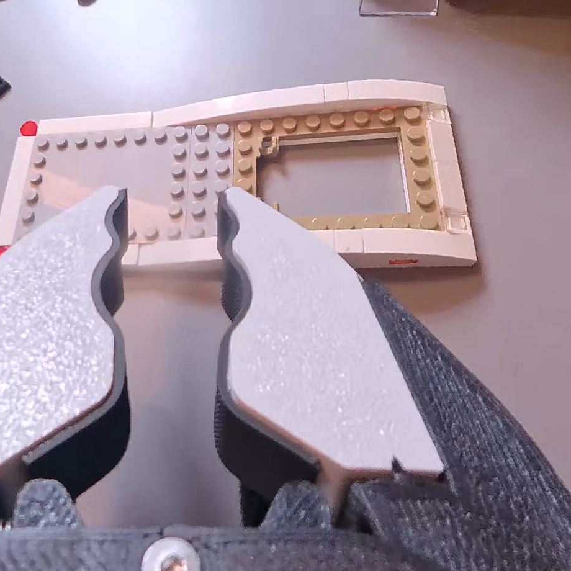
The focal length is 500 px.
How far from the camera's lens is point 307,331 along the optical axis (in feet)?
0.287

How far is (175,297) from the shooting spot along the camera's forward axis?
16.6 cm

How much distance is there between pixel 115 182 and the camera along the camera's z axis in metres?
0.173

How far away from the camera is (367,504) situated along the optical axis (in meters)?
0.067

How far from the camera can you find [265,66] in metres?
0.195

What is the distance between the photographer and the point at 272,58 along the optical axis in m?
0.197

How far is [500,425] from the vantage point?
0.261 feet

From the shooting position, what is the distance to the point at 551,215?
0.174 meters
